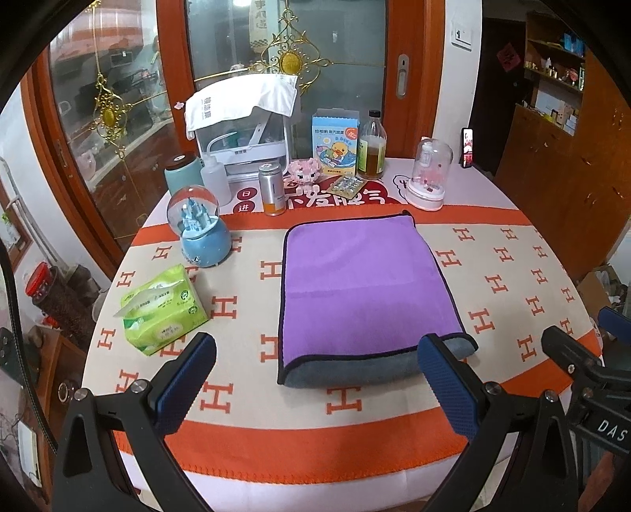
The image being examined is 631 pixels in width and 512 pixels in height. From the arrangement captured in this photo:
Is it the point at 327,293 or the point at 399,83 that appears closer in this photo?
the point at 327,293

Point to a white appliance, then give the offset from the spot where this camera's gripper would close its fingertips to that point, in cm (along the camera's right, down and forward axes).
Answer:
(245, 126), offset (-18.5, -41.3, 42.5)

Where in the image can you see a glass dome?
[430, 177]

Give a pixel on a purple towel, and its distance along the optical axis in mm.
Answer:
(363, 284), 407 mm

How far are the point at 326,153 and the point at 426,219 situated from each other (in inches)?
12.85

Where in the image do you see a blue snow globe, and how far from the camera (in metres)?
[201, 232], 0.399 metres

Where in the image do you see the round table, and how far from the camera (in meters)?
(512, 284), 0.396 meters

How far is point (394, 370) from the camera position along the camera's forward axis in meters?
0.297

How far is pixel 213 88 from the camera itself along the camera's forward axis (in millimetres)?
467

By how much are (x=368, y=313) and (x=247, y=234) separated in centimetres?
30.0

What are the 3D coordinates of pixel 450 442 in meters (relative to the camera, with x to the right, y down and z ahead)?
(0.186, 0.240, 0.227)

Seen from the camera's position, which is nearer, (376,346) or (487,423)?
(487,423)

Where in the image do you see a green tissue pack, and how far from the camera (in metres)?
(164, 311), 0.309 metres

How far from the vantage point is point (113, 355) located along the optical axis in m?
0.311

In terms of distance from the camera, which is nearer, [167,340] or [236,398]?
[236,398]

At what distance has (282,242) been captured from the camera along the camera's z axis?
0.487m

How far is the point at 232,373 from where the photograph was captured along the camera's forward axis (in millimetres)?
311

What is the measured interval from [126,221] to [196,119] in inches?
35.08

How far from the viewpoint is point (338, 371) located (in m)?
0.296

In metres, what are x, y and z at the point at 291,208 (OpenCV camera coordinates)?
(-0.054, -0.138, 0.563)

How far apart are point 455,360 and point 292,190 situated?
1.982 feet

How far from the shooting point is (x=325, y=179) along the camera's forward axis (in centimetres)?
65.8

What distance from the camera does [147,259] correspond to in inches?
18.41
